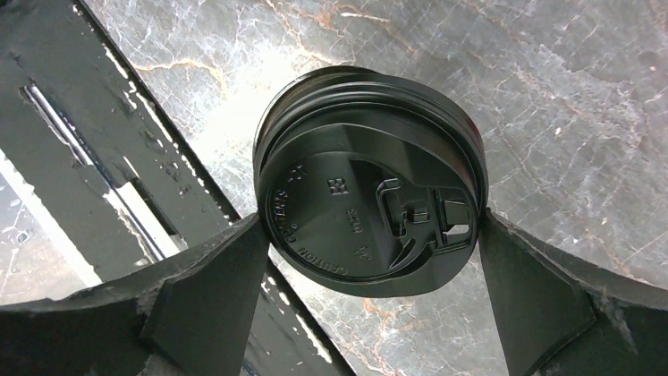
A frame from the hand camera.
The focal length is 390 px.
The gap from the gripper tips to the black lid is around 38 millimeters.
